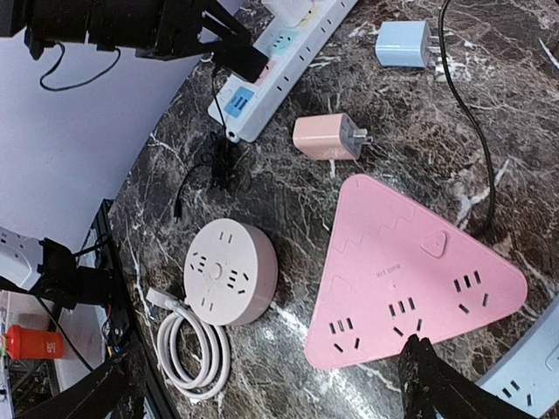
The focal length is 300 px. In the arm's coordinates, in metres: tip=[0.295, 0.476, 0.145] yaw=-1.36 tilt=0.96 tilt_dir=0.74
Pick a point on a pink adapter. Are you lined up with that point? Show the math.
Pink adapter: at (404, 275)
Where the gripper would land if it went straight down: (365, 336)
Offset right in the image ≈ 0.029 m
Offset up in the image ≈ 0.035 m
Image right, in the arm's axes = (cos(yaw), sin(yaw)) = (cos(-1.36), sin(-1.36)) = (0.209, -0.978)
Image up, in the arm's axes = (-sin(yaw), cos(yaw)) = (0.978, 0.209)
Move = offset right × image right + offset up × image up = 0.029 × (0.209, -0.978) + 0.035 × (0.978, 0.209) = (0.040, -0.021) m
Goal = tip + move = (0.295, 0.476) + (0.040, -0.021) = (0.335, 0.455) m
Length of the move = √(0.040² + (-0.021)²) = 0.045 m
Lined up (within 0.02 m)? 0.045 ≥ 0.02, so no
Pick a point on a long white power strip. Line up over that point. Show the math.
Long white power strip: at (249, 105)
Where the gripper would land if it went straight down: (365, 336)
Offset right in the image ≈ -0.103 m
Offset up in the image ≈ 0.223 m
Image right, in the arm's axes = (cos(yaw), sin(yaw)) = (cos(-1.36), sin(-1.36)) = (0.209, -0.978)
Image up, in the arm's axes = (-sin(yaw), cos(yaw)) = (0.978, 0.209)
Move = offset right × image right + offset up × image up = -0.103 × (0.209, -0.978) + 0.223 × (0.978, 0.209) = (0.197, 0.147) m
Goal = tip + move = (0.295, 0.476) + (0.197, 0.147) = (0.492, 0.623) m
Length of the move = √(0.197² + 0.147²) = 0.246 m
Lined up before moving (within 0.02 m)? 0.246 ≥ 0.02, so no
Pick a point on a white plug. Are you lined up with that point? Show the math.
White plug: at (290, 12)
Where the gripper would land if it went straight down: (365, 336)
Offset right in the image ≈ -0.032 m
Offset up in the image ≈ 0.311 m
Image right, in the arm's axes = (cos(yaw), sin(yaw)) = (cos(-1.36), sin(-1.36)) = (0.209, -0.978)
Image up, in the arm's axes = (-sin(yaw), cos(yaw)) = (0.978, 0.209)
Move = offset right × image right + offset up × image up = -0.032 × (0.209, -0.978) + 0.311 × (0.978, 0.209) = (0.297, 0.096) m
Goal = tip + move = (0.295, 0.476) + (0.297, 0.096) = (0.592, 0.572) m
Length of the move = √(0.297² + 0.096²) = 0.312 m
Lined up (within 0.02 m)? 0.312 ≥ 0.02, so no
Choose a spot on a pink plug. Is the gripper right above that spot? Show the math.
Pink plug: at (327, 137)
Where the gripper would land if it went straight down: (365, 336)
Offset right in the image ≈ -0.013 m
Offset up in the image ≈ 0.140 m
Image right, in the arm's axes = (cos(yaw), sin(yaw)) = (cos(-1.36), sin(-1.36)) = (0.209, -0.978)
Image up, in the arm's axes = (-sin(yaw), cos(yaw)) = (0.978, 0.209)
Move = offset right × image right + offset up × image up = -0.013 × (0.209, -0.978) + 0.140 × (0.978, 0.209) = (0.134, 0.042) m
Goal = tip + move = (0.295, 0.476) + (0.134, 0.042) = (0.429, 0.518) m
Length of the move = √(0.134² + 0.042²) = 0.140 m
Lined up (within 0.02 m)? 0.140 ≥ 0.02, so no
